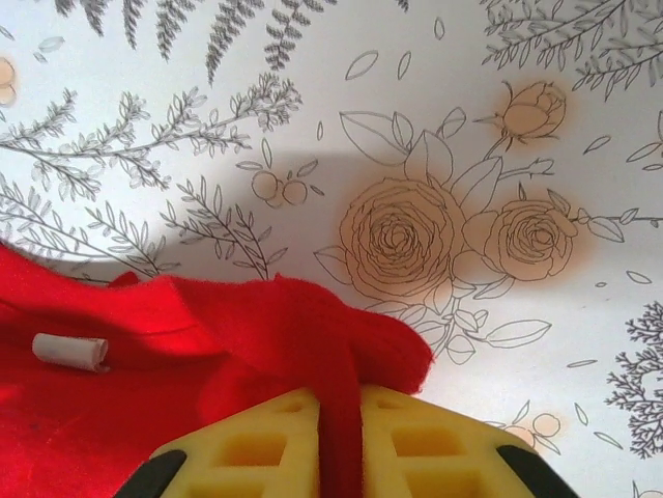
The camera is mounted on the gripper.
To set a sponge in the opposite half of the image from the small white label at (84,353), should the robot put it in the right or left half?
Right.
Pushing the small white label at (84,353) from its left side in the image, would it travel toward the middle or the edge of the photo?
The middle.
